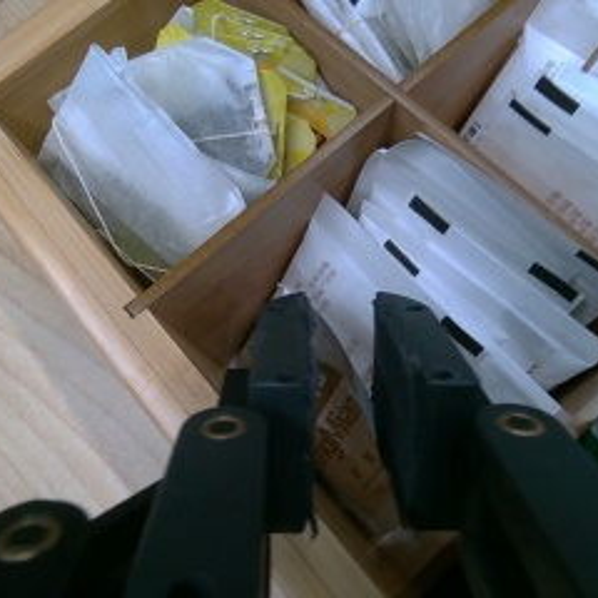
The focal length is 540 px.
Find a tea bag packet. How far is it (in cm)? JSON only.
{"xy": [220, 118], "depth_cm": 12.7}
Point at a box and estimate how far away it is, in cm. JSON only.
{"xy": [170, 330], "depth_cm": 10.6}
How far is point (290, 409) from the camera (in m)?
0.072
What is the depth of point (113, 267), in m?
0.108
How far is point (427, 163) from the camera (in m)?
0.110
